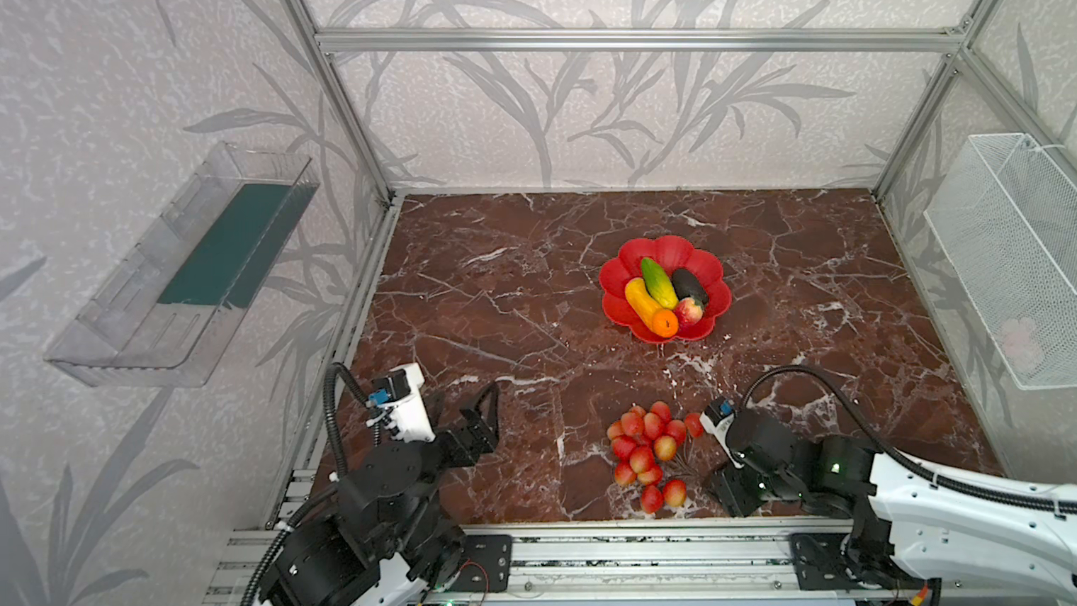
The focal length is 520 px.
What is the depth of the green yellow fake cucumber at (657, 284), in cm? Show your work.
Opposite edges: (642, 259), (672, 308)
True size ≈ 11.7 cm
Size in pixels = √((672 − 642)² + (308 − 259)²) = 57 px
Depth = focal length × true size ÷ size in pixels = 520 × 11.7 ÷ 57 = 106.7 cm
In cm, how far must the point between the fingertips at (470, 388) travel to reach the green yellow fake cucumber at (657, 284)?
43.6
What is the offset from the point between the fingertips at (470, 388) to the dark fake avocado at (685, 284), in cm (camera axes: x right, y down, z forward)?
33.8, -11.4, 30.9
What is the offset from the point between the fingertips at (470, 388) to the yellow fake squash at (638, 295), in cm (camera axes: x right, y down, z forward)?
24.5, -9.5, 29.7
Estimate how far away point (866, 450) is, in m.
0.58
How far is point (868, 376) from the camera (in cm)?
94.7
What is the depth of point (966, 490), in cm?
50.4
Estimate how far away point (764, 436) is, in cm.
61.7
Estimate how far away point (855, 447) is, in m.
0.59
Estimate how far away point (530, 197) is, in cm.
123.2
